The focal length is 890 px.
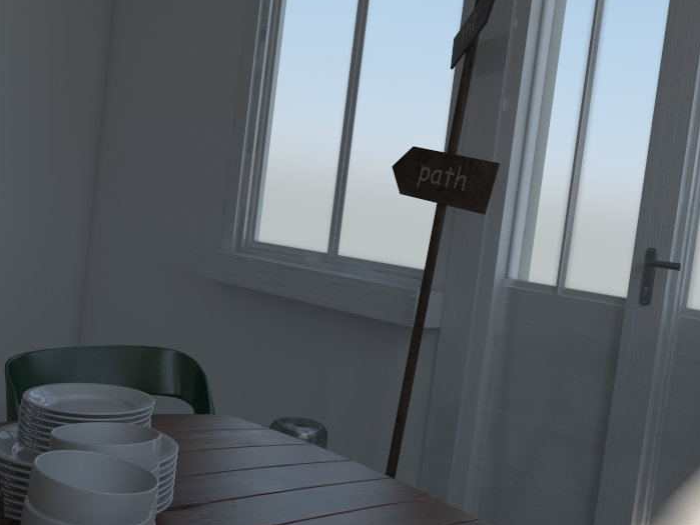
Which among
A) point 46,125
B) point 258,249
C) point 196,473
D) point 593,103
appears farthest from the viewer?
point 46,125

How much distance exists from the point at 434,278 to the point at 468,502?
82 centimetres

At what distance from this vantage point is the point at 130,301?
5.00m

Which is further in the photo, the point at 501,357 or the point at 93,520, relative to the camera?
the point at 501,357

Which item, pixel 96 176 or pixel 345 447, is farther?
pixel 96 176

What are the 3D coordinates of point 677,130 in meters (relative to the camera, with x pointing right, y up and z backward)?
(0.97, 0.39, -2.62)

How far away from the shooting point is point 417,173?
10.2 ft

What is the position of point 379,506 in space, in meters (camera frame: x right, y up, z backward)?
(0.05, -0.46, -1.65)

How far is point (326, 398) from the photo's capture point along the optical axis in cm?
373

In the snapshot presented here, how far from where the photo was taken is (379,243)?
3.64 m

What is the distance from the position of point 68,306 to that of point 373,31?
8.93 ft

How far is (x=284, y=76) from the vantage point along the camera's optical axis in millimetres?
4177

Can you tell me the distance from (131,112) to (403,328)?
2.48m

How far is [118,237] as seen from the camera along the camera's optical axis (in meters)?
5.14

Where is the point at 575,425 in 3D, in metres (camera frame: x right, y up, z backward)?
(0.74, -0.54, -2.88)

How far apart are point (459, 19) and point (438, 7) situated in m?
0.13

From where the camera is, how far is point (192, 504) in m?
1.55

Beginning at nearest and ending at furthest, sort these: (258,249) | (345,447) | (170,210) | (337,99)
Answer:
(345,447) < (337,99) < (258,249) < (170,210)

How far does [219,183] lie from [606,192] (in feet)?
7.04

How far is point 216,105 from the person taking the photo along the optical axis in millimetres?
4474

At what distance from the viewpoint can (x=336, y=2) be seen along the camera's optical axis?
3.93 metres

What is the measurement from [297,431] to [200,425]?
0.96m

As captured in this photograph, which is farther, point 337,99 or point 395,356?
point 337,99
